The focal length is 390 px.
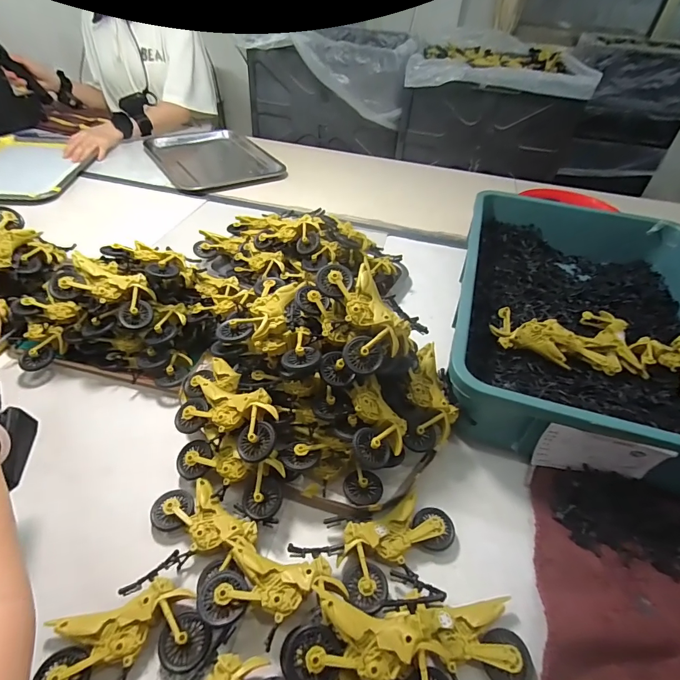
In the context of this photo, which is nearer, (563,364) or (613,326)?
(563,364)

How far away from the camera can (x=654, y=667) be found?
30.7cm

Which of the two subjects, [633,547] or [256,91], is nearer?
[633,547]

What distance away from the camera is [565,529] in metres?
0.381

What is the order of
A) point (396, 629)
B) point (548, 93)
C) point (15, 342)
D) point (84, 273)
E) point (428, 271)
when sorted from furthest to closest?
point (548, 93) > point (428, 271) > point (15, 342) > point (84, 273) > point (396, 629)

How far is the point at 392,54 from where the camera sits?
3.250ft

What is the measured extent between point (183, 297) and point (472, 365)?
392 millimetres

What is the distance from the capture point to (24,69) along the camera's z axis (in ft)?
3.470

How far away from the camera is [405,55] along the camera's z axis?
0.993 meters

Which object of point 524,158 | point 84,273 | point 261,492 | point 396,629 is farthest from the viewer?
point 524,158

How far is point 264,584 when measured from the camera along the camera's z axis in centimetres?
31.2

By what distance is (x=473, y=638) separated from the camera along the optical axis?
305 mm

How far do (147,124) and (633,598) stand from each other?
52.66 inches

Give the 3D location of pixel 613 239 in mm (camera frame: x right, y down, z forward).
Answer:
(542, -199, 783)

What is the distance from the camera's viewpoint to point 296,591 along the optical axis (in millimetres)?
310

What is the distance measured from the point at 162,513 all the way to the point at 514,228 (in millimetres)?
739

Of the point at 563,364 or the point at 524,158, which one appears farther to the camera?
the point at 524,158

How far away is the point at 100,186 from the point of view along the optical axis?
0.864 m

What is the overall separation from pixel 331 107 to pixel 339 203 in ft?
1.201

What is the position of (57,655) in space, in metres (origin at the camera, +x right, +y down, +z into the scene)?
(-0.209, 0.233, 0.292)

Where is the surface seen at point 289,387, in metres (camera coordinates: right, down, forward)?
(-0.052, 0.049, 0.407)

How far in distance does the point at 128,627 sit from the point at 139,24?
132.4cm

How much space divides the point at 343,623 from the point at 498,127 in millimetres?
1142
